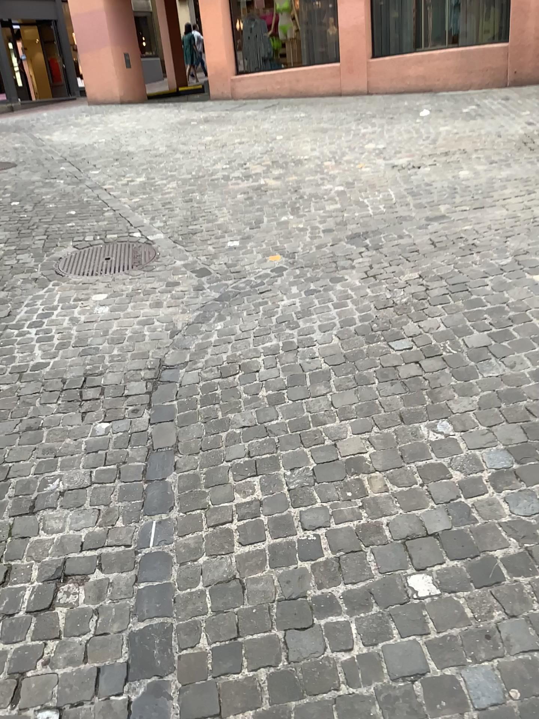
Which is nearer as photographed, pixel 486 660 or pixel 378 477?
pixel 486 660

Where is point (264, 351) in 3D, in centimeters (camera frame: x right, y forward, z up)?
(-2, 290, 0)

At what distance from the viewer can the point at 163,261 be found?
4203 millimetres

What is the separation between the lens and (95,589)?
1.81 metres

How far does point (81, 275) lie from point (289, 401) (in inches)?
88.2

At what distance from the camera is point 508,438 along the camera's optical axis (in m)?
2.09

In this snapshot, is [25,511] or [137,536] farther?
[25,511]

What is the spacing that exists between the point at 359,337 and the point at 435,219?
1.88 meters

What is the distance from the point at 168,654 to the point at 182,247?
127 inches

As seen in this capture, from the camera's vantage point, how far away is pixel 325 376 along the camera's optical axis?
262 centimetres

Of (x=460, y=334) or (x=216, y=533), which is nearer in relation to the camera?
(x=216, y=533)

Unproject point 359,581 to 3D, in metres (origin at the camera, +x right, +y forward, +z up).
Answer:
(0.26, 1.70, -0.65)

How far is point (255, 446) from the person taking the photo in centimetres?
231

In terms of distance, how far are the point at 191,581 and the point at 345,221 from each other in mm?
3287

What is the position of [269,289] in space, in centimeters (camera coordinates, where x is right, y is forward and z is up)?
(1, 355, 37)

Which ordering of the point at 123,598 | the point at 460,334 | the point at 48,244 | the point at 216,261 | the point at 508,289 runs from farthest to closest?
the point at 48,244 → the point at 216,261 → the point at 508,289 → the point at 460,334 → the point at 123,598

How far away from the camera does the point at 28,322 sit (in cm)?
346

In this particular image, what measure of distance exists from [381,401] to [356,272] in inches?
53.0

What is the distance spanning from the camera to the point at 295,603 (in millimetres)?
1676

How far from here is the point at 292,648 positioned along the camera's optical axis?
155 centimetres

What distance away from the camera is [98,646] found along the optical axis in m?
1.65

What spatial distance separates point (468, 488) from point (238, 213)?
3536mm

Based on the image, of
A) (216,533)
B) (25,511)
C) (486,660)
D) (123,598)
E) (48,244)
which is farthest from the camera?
(48,244)
